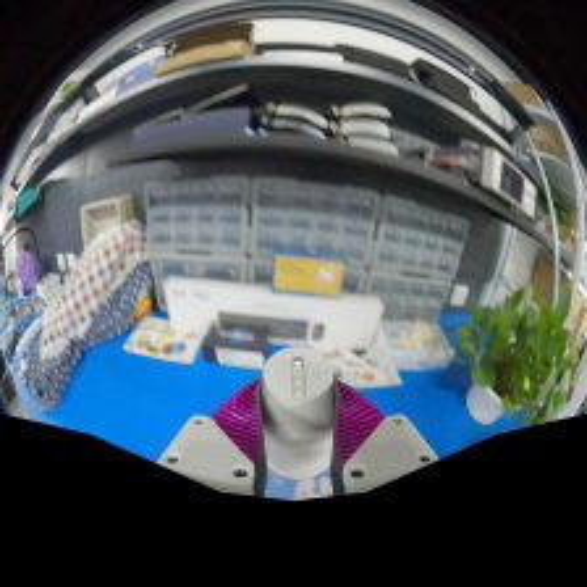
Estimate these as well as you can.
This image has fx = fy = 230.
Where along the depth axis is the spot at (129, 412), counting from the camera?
12.3 inches, roughly.
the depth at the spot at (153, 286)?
That's 23.2 inches.
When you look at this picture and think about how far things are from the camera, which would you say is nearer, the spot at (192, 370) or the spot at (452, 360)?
The closer one is the spot at (192, 370).
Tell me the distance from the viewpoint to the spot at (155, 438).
Close to 11.2 inches.
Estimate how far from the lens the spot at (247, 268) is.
Its depth is about 21.4 inches.
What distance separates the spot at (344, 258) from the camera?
I'd say 19.1 inches.
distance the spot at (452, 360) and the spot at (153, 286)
That's roughly 36.1 inches.
